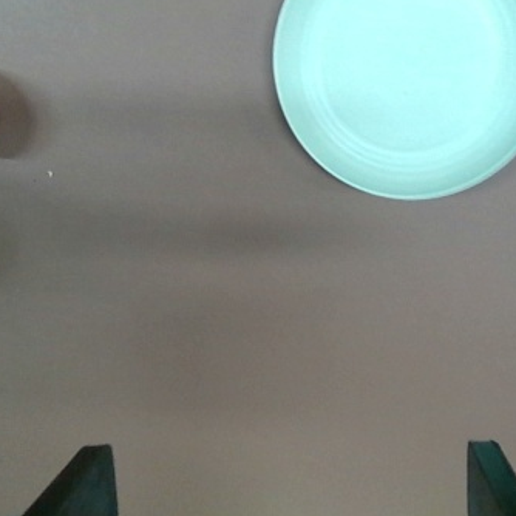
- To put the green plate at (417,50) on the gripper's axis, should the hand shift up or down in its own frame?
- You'd move up.
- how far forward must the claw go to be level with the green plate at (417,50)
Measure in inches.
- About 13.8 inches.
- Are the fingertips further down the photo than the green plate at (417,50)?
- Yes.
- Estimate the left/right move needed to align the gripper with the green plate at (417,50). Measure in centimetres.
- Approximately 8.5 centimetres right.
